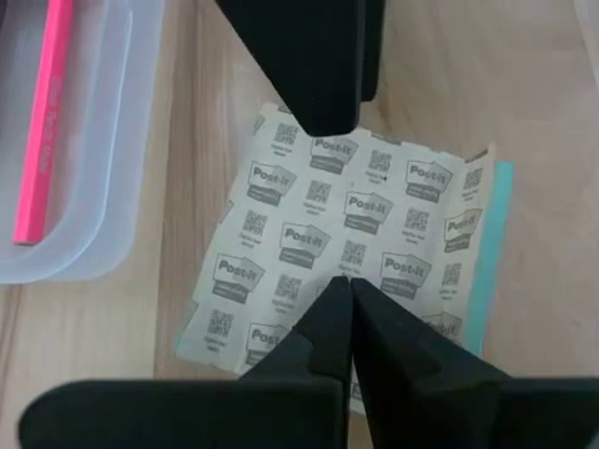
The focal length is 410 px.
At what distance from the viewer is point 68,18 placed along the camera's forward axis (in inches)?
4.65

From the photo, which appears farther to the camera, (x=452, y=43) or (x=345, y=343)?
(x=452, y=43)

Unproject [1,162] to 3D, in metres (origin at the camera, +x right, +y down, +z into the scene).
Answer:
(-0.080, -0.017, 0.112)

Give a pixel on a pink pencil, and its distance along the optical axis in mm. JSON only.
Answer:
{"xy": [44, 120], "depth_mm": 110}

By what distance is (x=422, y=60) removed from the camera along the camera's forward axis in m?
0.10

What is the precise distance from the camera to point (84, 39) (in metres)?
0.12

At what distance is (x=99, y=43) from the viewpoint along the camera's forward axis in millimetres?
119

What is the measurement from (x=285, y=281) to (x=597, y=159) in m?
0.08

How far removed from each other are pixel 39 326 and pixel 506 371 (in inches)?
4.38

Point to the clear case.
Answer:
(100, 187)

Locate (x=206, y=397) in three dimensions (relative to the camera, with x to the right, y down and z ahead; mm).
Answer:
(-8, 15, 36)

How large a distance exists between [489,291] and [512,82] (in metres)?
0.05

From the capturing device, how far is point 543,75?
100 millimetres

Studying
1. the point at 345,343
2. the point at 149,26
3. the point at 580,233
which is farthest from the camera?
the point at 149,26

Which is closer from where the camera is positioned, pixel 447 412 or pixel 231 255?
pixel 447 412

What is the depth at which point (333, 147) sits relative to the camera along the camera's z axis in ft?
0.34

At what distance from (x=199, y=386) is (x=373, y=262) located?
2.69 inches

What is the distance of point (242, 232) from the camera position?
0.10 metres

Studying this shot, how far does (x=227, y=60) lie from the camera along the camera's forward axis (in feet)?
0.37

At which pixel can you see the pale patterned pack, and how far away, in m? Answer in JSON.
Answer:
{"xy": [350, 220], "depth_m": 0.100}
